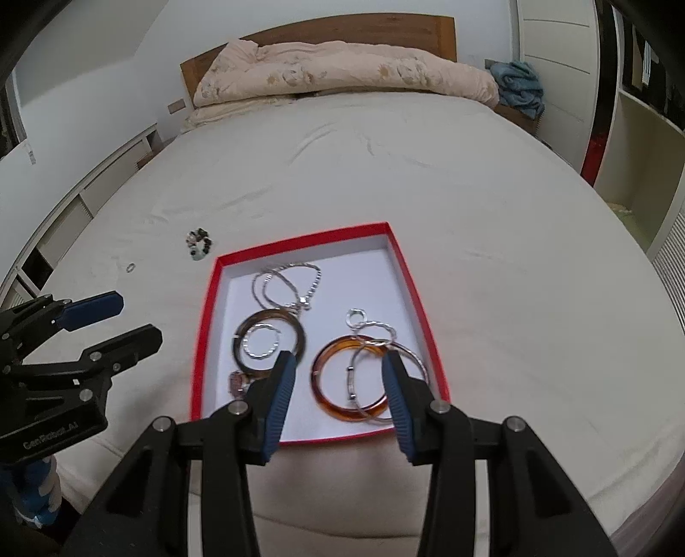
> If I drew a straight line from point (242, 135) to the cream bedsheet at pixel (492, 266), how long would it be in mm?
874 mm.
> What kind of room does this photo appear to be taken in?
It appears to be taken in a bedroom.
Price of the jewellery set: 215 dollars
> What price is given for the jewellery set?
The jewellery set is priced at 215 dollars.
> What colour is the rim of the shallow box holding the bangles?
The rim of the box is red.
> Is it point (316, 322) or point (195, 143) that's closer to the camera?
Point (316, 322).
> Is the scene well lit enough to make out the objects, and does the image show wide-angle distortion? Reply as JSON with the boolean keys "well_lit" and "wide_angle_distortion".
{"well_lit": true, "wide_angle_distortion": true}
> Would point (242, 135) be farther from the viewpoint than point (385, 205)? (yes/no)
Yes.
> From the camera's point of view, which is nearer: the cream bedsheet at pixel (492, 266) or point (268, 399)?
Point (268, 399).
